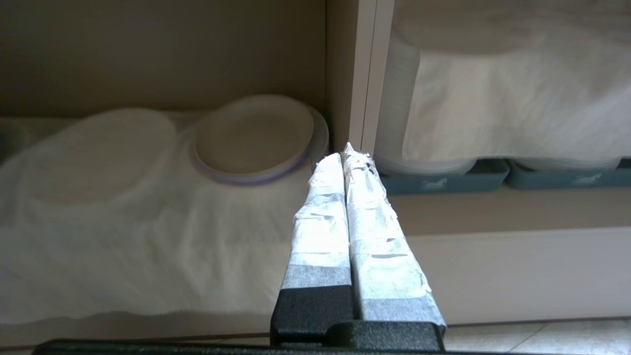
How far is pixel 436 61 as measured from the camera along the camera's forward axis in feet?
1.282

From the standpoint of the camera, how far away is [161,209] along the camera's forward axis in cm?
45.3

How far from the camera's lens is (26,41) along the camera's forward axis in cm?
56.6

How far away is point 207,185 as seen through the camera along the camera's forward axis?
1.496 ft

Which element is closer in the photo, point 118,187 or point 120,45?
point 118,187

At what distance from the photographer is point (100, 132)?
0.554 meters

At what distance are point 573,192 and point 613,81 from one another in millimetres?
209

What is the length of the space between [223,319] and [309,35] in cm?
58.1

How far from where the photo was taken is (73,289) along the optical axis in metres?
0.505

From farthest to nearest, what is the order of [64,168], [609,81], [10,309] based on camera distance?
1. [10,309]
2. [64,168]
3. [609,81]

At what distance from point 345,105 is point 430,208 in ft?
0.848

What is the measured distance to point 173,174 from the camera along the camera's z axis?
1.563ft

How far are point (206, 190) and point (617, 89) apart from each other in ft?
1.888

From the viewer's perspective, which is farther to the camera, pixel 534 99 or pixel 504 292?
pixel 504 292

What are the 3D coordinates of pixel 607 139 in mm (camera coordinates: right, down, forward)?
(431, -58, 465)

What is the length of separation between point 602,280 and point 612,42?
0.458m

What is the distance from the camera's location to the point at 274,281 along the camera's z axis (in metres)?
0.499

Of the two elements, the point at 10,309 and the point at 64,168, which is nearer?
the point at 64,168

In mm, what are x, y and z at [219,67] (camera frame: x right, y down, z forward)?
(-192, -217, 616)

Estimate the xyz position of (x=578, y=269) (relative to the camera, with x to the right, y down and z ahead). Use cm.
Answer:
(47.8, 16.8, 57.1)

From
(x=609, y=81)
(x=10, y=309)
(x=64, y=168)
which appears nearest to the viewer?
(x=609, y=81)

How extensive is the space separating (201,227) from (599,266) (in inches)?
27.28

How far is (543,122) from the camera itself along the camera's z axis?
44.0 cm
